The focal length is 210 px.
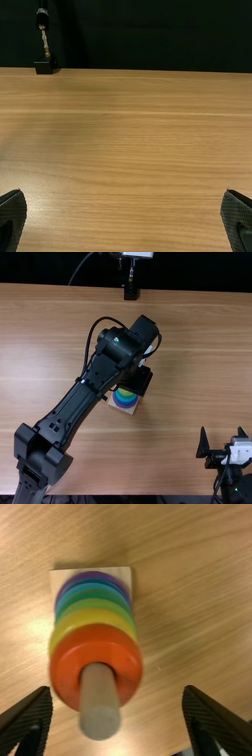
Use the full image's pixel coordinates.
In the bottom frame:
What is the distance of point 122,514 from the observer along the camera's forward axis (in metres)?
0.212

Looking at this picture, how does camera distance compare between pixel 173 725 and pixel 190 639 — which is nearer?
pixel 190 639

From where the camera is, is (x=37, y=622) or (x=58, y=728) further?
(x=58, y=728)

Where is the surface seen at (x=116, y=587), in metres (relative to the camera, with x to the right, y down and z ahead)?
(-0.009, -0.039, 0.189)

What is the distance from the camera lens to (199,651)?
0.934ft

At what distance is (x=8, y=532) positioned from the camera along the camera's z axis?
0.199 metres

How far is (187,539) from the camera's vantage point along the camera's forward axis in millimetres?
233

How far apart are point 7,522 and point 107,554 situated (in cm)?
10.5

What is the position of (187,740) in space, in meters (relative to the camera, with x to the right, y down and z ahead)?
(0.100, 0.181, 0.339)

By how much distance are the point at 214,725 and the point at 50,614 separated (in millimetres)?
211

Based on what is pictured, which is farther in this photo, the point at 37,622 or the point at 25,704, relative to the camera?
the point at 37,622

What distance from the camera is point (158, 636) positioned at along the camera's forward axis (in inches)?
10.52

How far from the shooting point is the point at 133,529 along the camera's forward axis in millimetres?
219

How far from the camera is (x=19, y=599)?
22.3 centimetres

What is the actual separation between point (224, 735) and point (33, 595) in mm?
222

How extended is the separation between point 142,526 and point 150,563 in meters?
0.039

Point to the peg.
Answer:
(99, 709)

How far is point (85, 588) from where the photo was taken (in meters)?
0.163
